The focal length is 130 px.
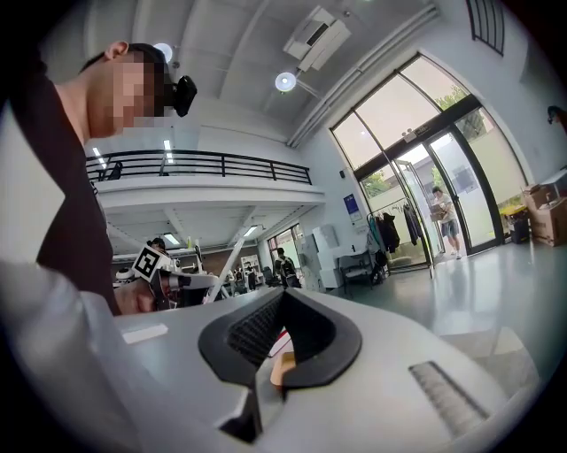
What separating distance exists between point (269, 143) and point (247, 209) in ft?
7.657

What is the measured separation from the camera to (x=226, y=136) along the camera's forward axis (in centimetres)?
324.4

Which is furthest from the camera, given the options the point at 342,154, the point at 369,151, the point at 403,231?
the point at 342,154

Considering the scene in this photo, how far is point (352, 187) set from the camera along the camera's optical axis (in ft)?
10.339

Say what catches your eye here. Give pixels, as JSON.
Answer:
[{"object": "bowl", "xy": [282, 363]}]

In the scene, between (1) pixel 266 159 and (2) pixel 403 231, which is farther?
(1) pixel 266 159

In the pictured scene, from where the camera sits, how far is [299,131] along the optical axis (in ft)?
12.948

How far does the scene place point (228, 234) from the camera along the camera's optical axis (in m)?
5.029

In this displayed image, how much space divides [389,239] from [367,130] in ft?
9.320

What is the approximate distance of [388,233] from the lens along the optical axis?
2309 millimetres

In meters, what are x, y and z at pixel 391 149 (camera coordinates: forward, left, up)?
(2.400, -2.406, 1.686)

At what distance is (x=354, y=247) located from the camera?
313.4 centimetres

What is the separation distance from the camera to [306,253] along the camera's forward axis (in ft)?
13.181

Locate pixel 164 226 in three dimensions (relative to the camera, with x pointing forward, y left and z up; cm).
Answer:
(303.0, 349.5, -11.9)

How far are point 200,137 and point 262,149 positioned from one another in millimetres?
1802

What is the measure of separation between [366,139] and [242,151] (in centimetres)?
336.2

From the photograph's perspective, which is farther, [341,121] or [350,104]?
[341,121]

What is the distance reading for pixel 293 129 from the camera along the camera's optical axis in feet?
14.711
